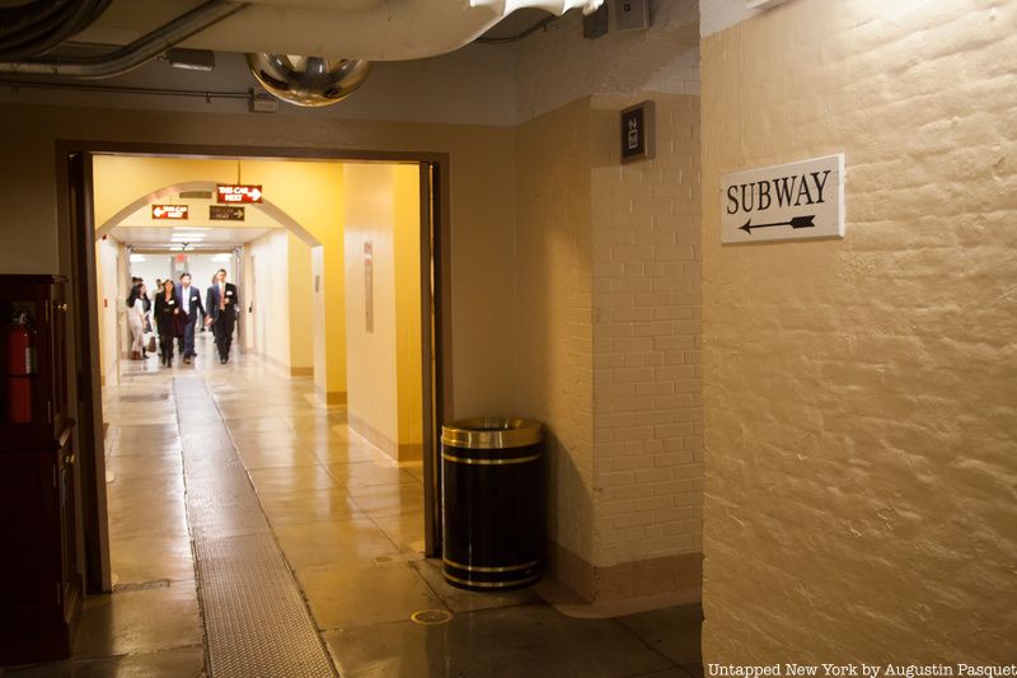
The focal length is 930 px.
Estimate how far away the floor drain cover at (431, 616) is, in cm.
478.1
